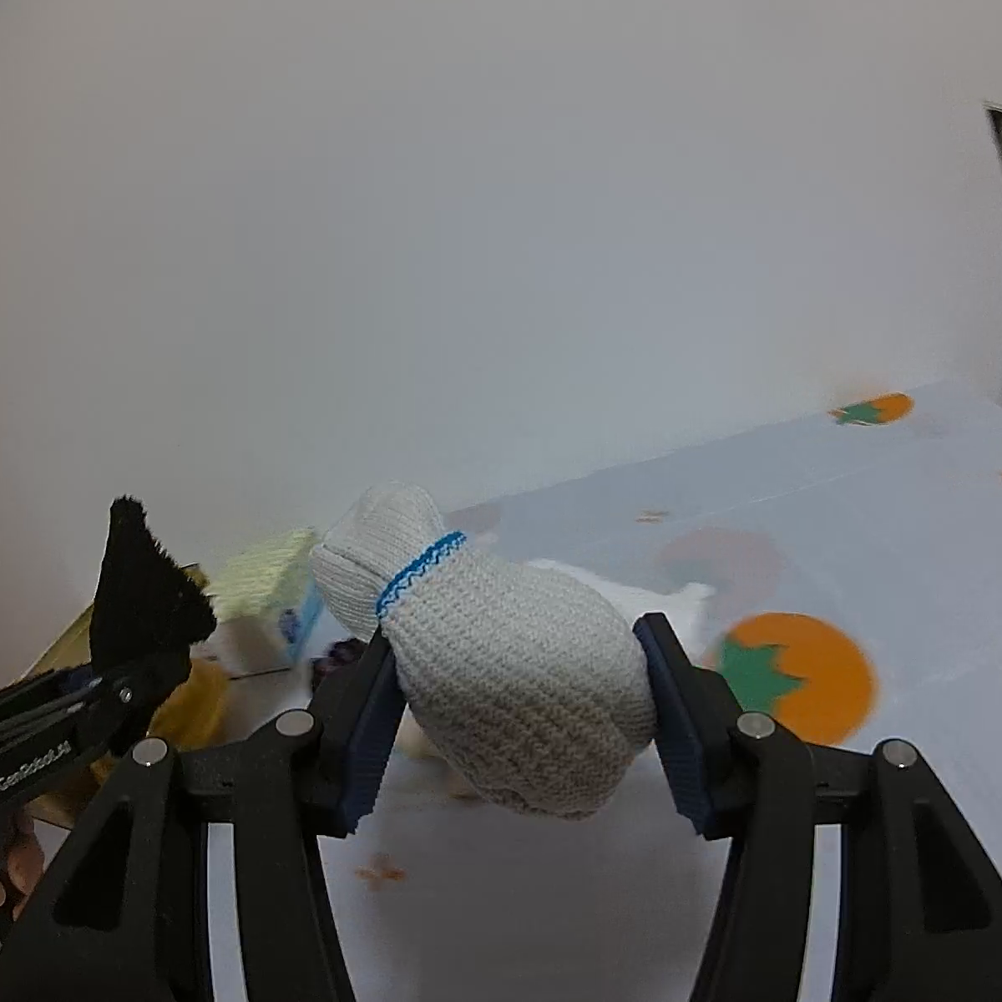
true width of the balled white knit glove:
4.8 cm
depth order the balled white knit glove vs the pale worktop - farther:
the pale worktop
